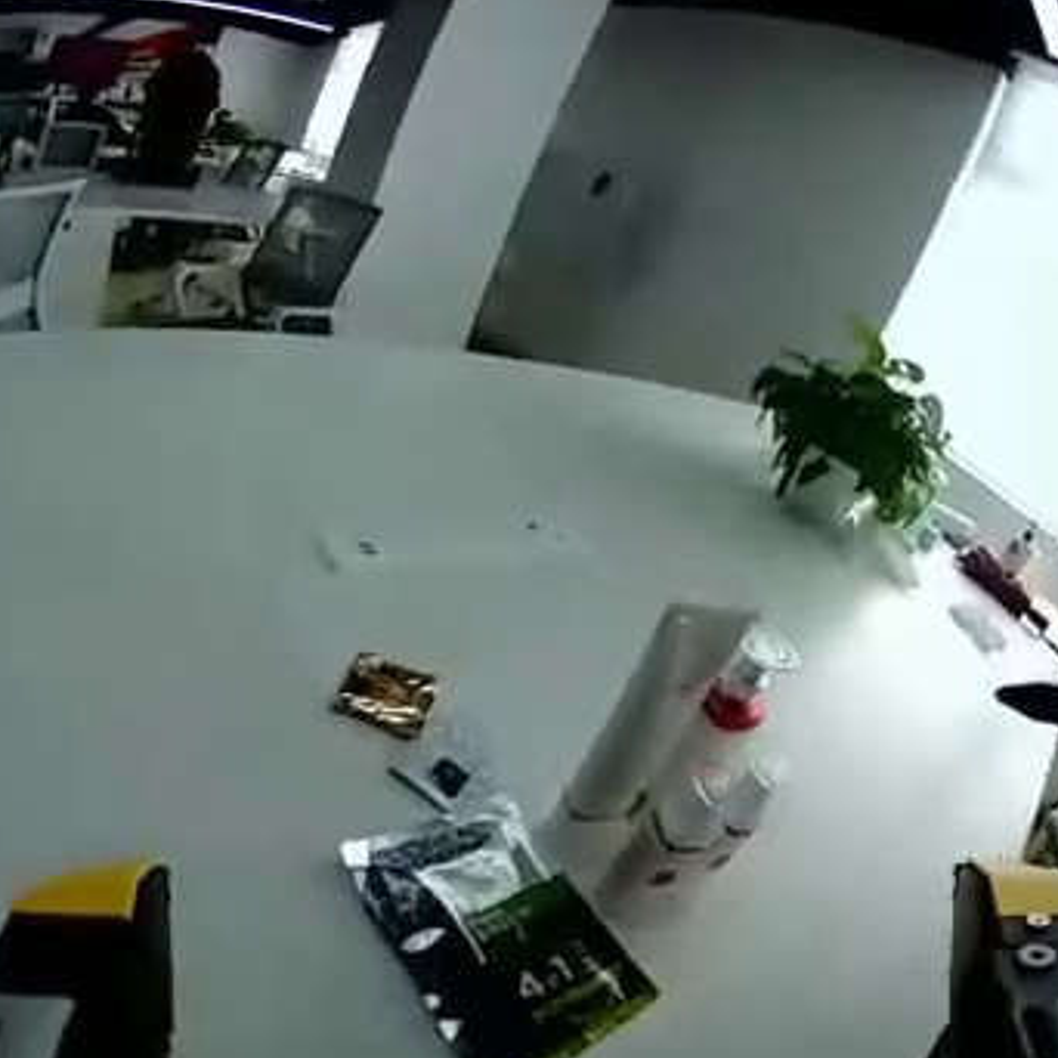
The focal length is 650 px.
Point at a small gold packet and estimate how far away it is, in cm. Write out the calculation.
Position in the image: (385, 691)
Edge pixels: (345, 676), (430, 713)
Apparent span = sqrt((430 - 345)**2 + (713 - 676)**2) = 93 px
Real span ~ 6.4 cm
Distance = focal length * real span / apparent span = 650 * 6.4 / 93 = 44.7 cm
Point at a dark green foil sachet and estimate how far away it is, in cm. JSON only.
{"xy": [511, 957], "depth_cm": 30.1}
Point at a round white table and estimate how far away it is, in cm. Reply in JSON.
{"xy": [125, 580], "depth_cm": 40.5}
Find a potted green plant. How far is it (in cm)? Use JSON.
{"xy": [855, 425], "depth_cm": 97.7}
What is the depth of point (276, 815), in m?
0.32
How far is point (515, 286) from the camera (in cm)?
362.3
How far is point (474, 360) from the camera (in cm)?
114.8
